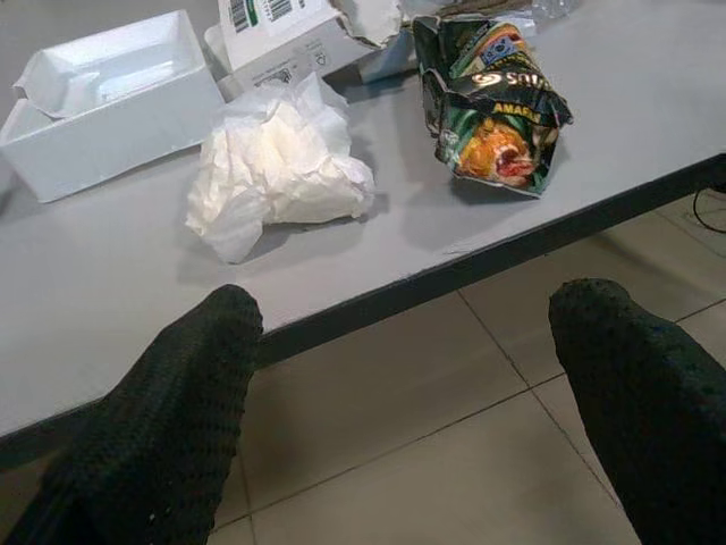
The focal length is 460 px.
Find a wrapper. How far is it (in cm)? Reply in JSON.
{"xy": [492, 107], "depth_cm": 16.4}
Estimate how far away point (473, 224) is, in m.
0.176
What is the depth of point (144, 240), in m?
0.199
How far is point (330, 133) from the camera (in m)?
0.176
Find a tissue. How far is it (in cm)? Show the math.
Position in the image: (279, 170)
Opposite edges: (187, 198), (348, 136)
Size in pixels = √((348 − 187)² + (198 − 136)²) = 173 px
Actual size ≈ 6.6 cm
Depth = focal length × actual size / size in pixels = 460 × 6.6 / 173 = 17.5 cm
